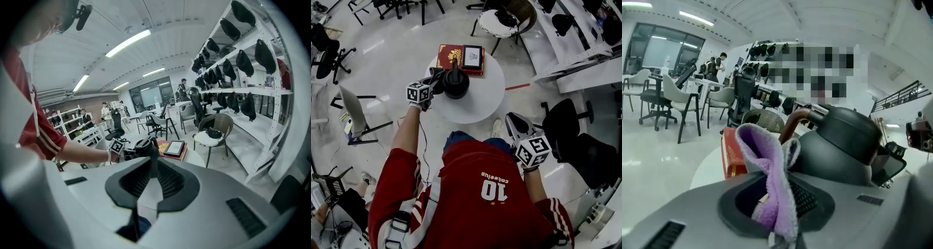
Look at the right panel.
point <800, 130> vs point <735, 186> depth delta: 1.15 metres.
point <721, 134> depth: 1.38 metres.
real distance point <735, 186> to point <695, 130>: 1.66 metres.
